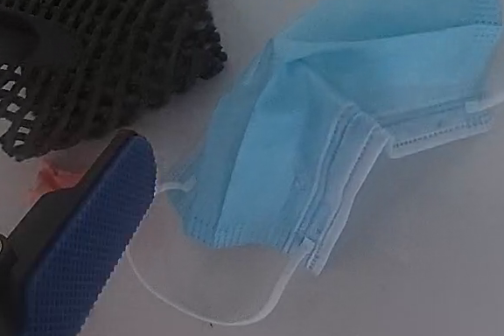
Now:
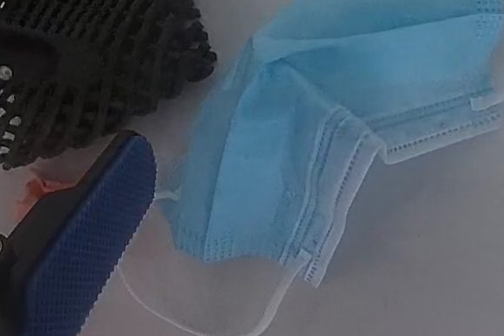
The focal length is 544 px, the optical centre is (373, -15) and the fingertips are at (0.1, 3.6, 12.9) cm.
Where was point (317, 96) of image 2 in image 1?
[331, 94]
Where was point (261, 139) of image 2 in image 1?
[277, 132]
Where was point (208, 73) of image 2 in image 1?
[219, 70]
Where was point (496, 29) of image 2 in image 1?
[492, 39]
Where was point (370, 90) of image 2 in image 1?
[378, 90]
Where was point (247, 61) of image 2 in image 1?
[267, 60]
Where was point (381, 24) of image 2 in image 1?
[391, 30]
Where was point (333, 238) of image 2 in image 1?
[337, 227]
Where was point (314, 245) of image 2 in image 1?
[318, 234]
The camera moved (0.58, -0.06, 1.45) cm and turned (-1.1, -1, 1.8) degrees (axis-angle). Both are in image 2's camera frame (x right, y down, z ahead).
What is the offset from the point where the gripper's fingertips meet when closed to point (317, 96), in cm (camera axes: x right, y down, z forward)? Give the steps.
Match in image 1: (331, 94)
Lens distortion: small
Corrected for the turn = (331, 94) rotated by (1.1, 1, -1.8) degrees = (344, 84)
Shift in x = 344 - 317 = 27 px
Pixels from centre = 344 - 373 = -29 px
Depth = (focal length * move right - pixels from centre * move ahead) / shift = (544 * 0.58 - (-29) * 1.45) / 27 = (315.52 - (-42.05)) / 27 = 357.57 / 27 = 13.2 cm
Right of the camera = (x - centre x) * depth / focal length = (317 - 373) * 13.2 / 544 = -1.4 cm
Down from the camera = (y - centre y) * depth / focal length = (96 - (-15)) * 13.2 / 544 = 2.7 cm
Offset = (right, down, depth) - fingertips = (-1.4, 2.7, 13.2) - (0.1, 3.6, 12.9) = (-1.5, -0.9, 0.3) cm
Is that point where the fingertips would close? maybe
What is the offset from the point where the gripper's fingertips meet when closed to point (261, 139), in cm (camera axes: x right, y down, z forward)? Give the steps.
Match in image 1: (277, 132)
Lens distortion: small
Corrected for the turn = (277, 132) rotated by (1.1, 1, -1.8) degrees = (292, 123)
Shift in x = 292 - 261 = 31 px
Pixels from centre = 292 - 373 = -81 px
Depth = (focal length * move right - pixels from centre * move ahead) / shift = (544 * 0.58 - (-81) * 1.45) / 31 = (315.52 - (-117.45)) / 31 = 432.97 / 31 = 14.0 cm
Right of the camera: about -3.0 cm
Down from the camera: about 4.1 cm
Offset = (right, down, depth) - fingertips = (-3.0, 4.1, 14.0) - (0.1, 3.6, 12.9) = (-3.1, 0.5, 1.1) cm
Is that point where the fingertips would close? maybe
